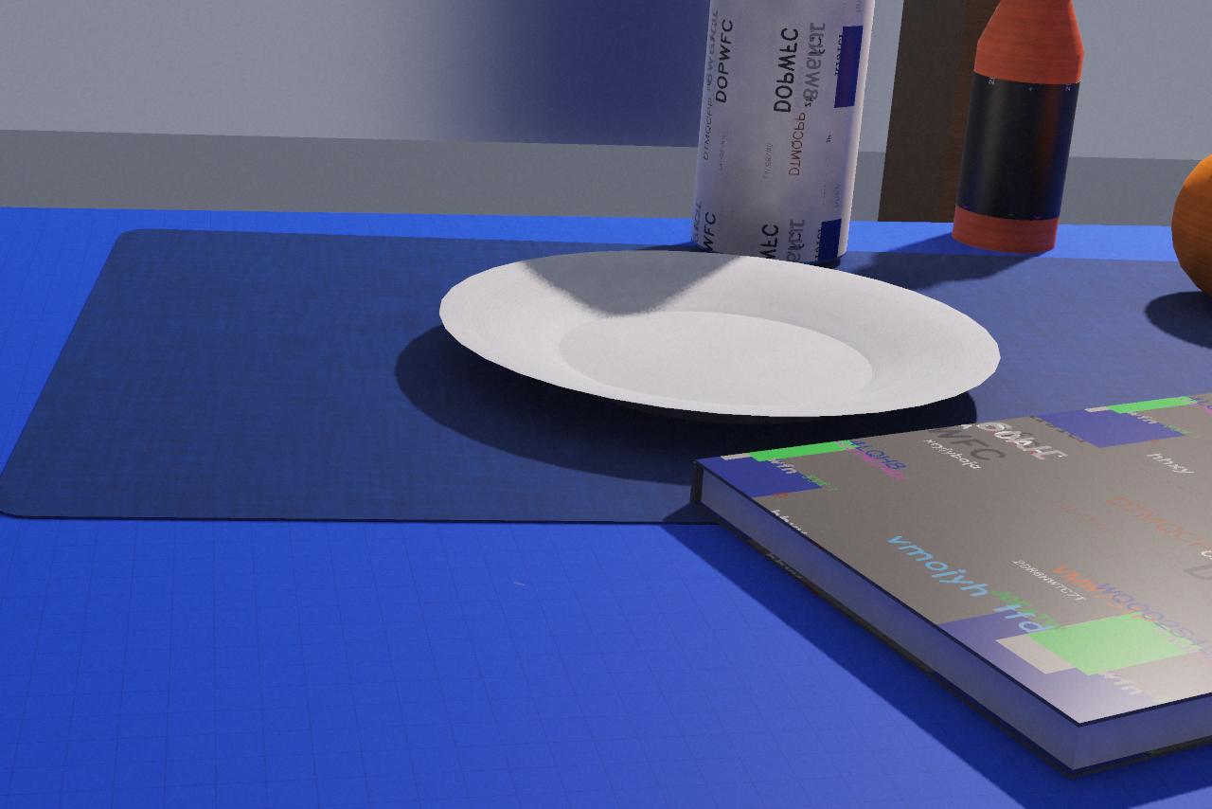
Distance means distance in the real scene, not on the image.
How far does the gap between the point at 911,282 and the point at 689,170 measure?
4304mm

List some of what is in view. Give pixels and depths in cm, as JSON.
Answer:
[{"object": "plate", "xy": [719, 335], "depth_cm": 62.6}]

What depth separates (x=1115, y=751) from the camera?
1.208 ft

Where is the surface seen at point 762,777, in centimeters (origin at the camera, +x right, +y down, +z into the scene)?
(3.1, 7.4, 35.7)

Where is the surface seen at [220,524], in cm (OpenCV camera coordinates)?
(-9.8, 3.1, 45.6)

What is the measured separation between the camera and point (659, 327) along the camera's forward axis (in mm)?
631

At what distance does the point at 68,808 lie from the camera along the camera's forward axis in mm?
330

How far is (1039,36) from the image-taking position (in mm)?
764

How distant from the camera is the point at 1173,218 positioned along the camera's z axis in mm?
723

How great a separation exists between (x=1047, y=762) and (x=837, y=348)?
27.1 cm

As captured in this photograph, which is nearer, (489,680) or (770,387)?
(489,680)

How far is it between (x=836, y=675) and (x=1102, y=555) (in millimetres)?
84

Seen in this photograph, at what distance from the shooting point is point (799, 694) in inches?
15.36

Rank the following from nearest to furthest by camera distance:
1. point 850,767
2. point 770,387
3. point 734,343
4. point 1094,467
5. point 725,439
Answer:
point 850,767
point 1094,467
point 725,439
point 770,387
point 734,343

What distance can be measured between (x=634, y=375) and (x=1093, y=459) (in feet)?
0.49

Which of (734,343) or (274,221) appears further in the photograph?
(274,221)

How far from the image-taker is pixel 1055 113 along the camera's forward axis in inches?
30.47

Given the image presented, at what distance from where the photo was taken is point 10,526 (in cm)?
44.6
